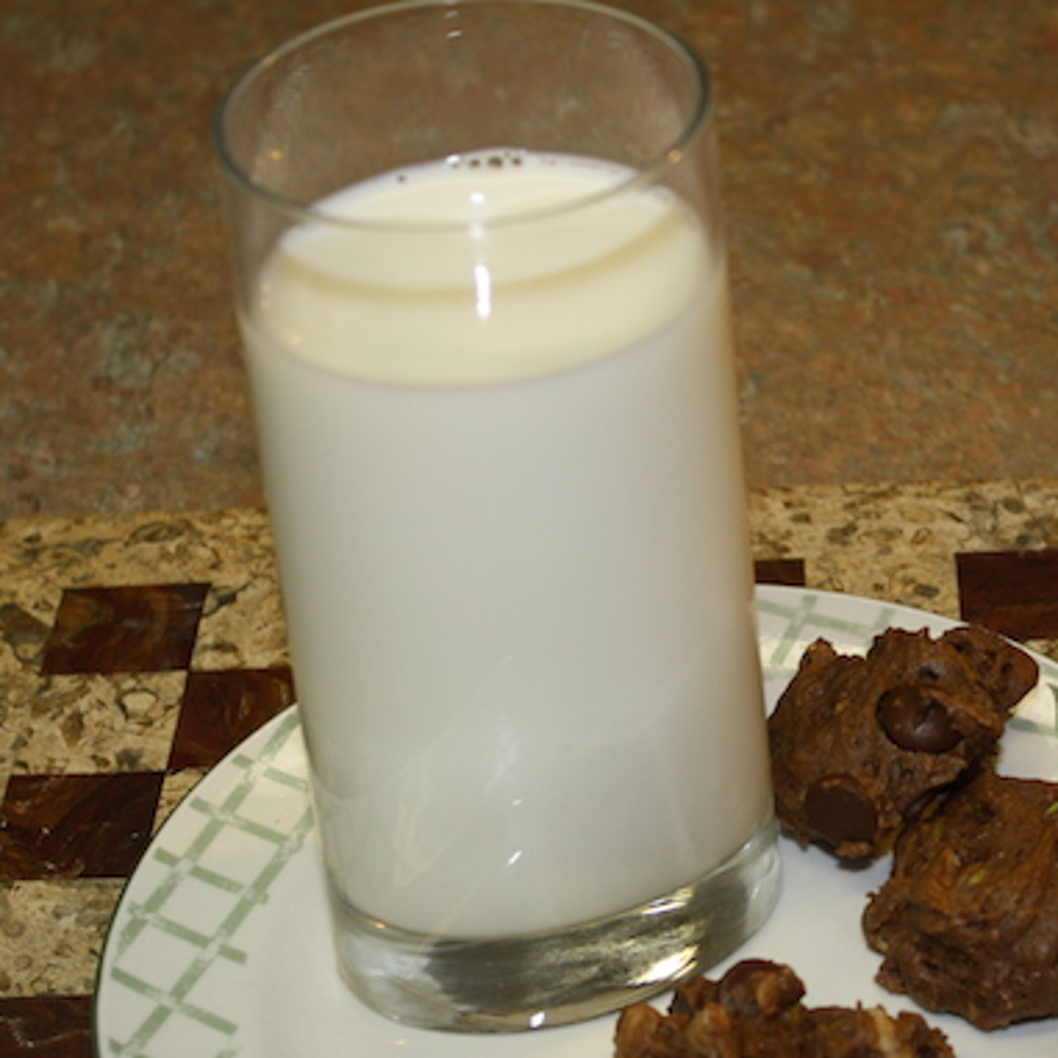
The estimated depth of the white milk at (x=512, y=551) from the camera is 45.5 cm.
The real-world distance between the white milk at (x=512, y=551) and the glass base at (x=559, y=956) is approximately 7.6 cm.
The camera sees the glass base at (x=559, y=956) at a depth of 50.0 cm.
